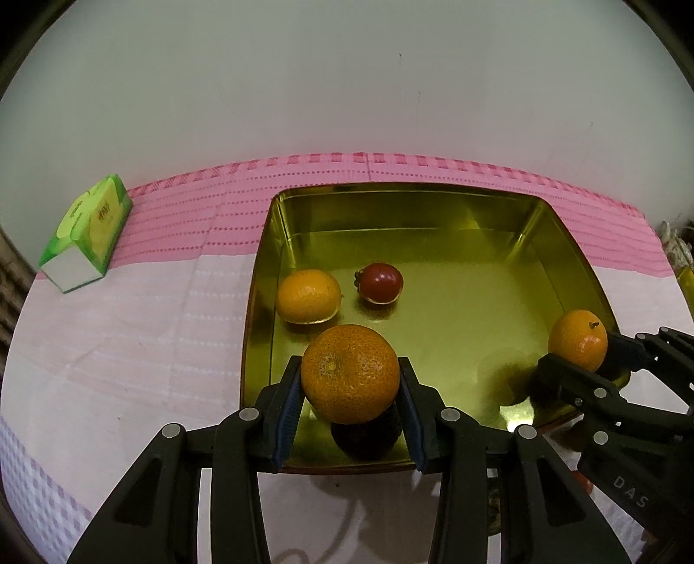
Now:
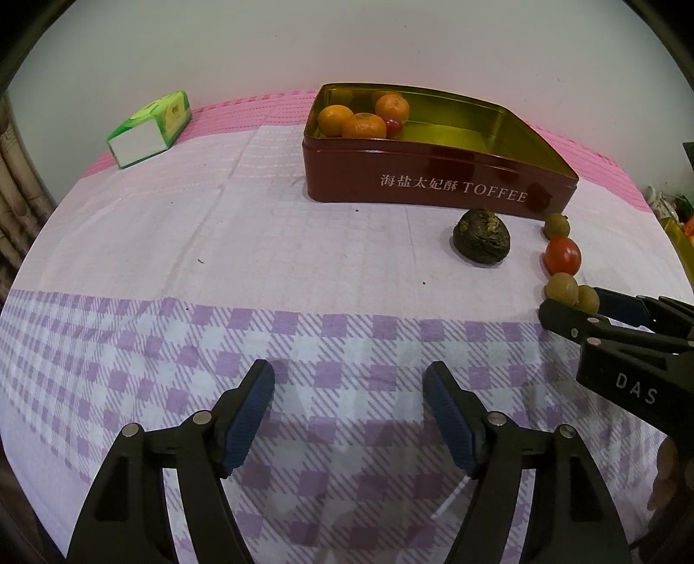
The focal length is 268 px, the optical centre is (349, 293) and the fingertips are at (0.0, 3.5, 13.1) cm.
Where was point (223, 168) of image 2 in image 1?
[162, 362]
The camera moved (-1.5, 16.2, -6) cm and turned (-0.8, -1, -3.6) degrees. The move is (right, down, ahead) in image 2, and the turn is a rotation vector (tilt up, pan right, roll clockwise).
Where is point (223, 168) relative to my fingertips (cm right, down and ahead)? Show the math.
Match in image 1: (162, 362)
Lens distortion: too large to triangulate
Depth: about 22.2 cm
Right of the camera: about -12.5 cm
Down from the camera: about -12.4 cm
Offset = (right, down, depth) - fingertips = (-12.5, -12.4, 22.2) - (0.0, 3.5, 13.1) = (-12.5, -15.9, 9.1) cm
Between the fingers? no
